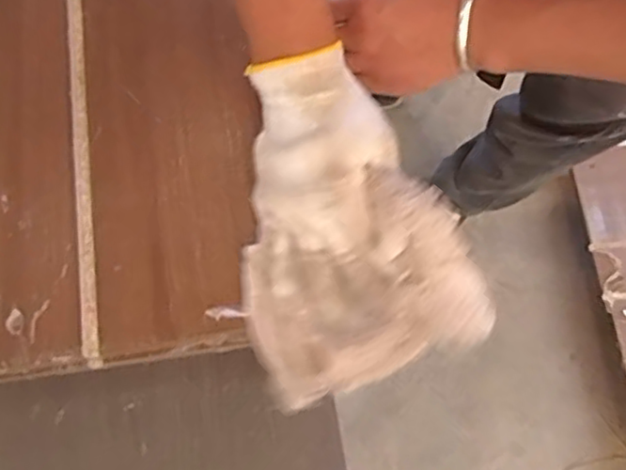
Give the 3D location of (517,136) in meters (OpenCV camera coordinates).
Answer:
(0.255, -0.127, 0.830)

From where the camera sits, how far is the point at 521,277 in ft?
4.05

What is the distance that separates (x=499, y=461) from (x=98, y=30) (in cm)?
95.8

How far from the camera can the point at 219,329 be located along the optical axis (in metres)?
0.48

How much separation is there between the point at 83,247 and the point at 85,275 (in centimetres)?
2.1

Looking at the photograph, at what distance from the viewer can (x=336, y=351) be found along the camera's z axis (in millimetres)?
455

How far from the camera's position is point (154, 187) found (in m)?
0.50

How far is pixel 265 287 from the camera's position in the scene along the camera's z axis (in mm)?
471

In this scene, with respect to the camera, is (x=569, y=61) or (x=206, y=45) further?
(x=206, y=45)

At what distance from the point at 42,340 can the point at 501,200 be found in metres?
0.80

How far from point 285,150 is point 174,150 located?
0.377 ft

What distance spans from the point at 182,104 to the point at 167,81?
0.03 meters

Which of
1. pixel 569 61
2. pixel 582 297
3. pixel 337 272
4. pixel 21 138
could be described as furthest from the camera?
pixel 582 297

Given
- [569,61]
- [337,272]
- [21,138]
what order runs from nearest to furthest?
[569,61] < [337,272] < [21,138]

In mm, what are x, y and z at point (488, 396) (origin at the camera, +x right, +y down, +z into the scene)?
(296, 265, 1186)

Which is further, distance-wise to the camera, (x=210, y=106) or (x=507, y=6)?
(x=210, y=106)

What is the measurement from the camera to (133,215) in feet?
1.63

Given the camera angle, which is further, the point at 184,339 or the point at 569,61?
the point at 184,339

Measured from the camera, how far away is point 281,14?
1.332 ft

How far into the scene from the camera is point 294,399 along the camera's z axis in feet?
1.57

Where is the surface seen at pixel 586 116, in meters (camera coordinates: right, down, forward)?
(0.286, -0.127, 0.693)

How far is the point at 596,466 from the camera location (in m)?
1.15
